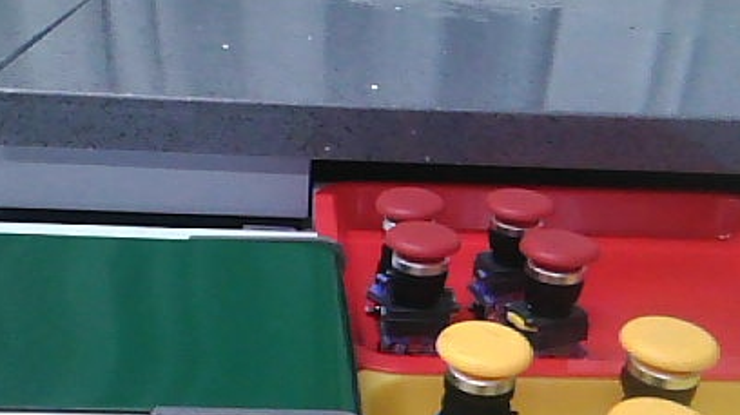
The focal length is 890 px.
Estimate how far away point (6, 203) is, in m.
0.637
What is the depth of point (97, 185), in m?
0.628
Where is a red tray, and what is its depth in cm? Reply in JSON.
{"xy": [726, 261], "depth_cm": 61.4}
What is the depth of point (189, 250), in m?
0.439
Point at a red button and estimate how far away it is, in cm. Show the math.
Location: (555, 250)
Edges: (521, 250), (597, 250)
Size in the image = 597 - 521 = 76 px
Actual size ≈ 3.6 cm
Depth = focal length × actual size / size in the image = 890 × 3.6 / 76 = 42.2 cm
